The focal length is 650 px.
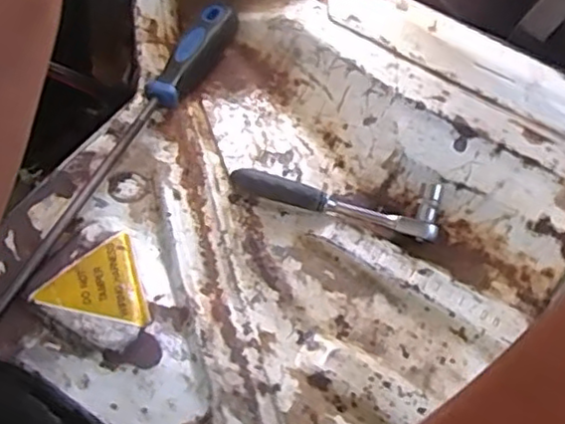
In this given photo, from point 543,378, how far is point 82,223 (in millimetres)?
274

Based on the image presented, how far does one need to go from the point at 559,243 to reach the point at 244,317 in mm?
197

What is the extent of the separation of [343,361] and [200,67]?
234mm

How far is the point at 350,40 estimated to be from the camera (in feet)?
1.56

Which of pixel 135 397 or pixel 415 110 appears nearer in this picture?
pixel 135 397

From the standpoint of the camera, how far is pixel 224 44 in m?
0.48

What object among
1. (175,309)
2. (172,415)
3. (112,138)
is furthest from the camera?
(112,138)

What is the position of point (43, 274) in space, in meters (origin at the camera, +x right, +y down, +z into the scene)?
(-0.137, 0.036, 0.356)

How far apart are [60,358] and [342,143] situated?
0.24 m

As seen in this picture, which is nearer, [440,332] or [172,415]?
[172,415]

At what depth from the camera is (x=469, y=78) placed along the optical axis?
47.5 centimetres

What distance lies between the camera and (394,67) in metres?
0.46

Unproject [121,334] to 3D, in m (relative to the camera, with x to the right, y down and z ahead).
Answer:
(-0.085, 0.065, 0.335)

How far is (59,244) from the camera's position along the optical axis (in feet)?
1.21

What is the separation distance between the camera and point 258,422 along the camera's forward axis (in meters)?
0.32

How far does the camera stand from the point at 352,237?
0.41m

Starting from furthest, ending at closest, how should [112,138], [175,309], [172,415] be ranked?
[112,138] → [175,309] → [172,415]

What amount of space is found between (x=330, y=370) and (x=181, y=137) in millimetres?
184

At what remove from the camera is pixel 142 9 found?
48.0cm

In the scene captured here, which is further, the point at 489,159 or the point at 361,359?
the point at 489,159

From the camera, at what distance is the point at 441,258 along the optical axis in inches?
16.80

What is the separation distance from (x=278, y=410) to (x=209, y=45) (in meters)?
0.26

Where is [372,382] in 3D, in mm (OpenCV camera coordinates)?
(46, 91, 359)
